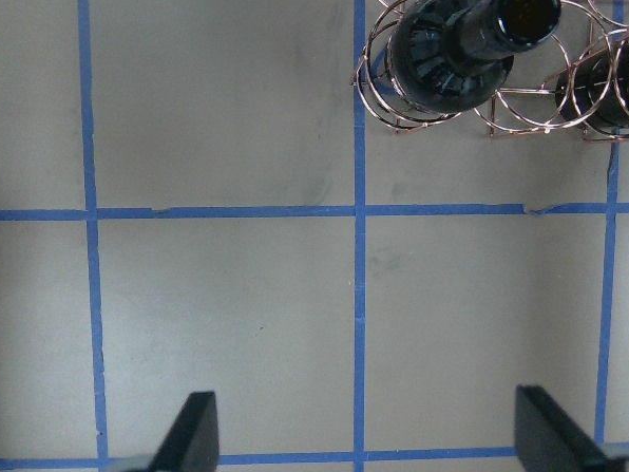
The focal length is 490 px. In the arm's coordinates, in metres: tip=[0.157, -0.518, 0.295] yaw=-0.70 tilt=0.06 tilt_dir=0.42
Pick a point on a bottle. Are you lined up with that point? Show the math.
Bottle: at (454, 43)
Spot straight below the gripper: (332, 269)
Gap right in the image ≈ 0.055 m
Gap up in the image ≈ 0.142 m
Image right, in the arm's axes = (cos(yaw), sin(yaw)) = (cos(-0.70), sin(-0.70)) = (0.765, -0.644)
Image up, in the arm's axes = (-sin(yaw), cos(yaw)) = (0.644, 0.765)
Move = gap right × image right + gap up × image up = 0.055 × (0.765, -0.644) + 0.142 × (0.644, 0.765) = (0.134, 0.073) m
New position = tip + move = (0.157, -0.518) + (0.134, 0.073) = (0.291, -0.445) m
Length of the move = √(0.134² + 0.073²) = 0.153 m
Lined up (within 0.02 m)? 0.153 ≥ 0.02, so no
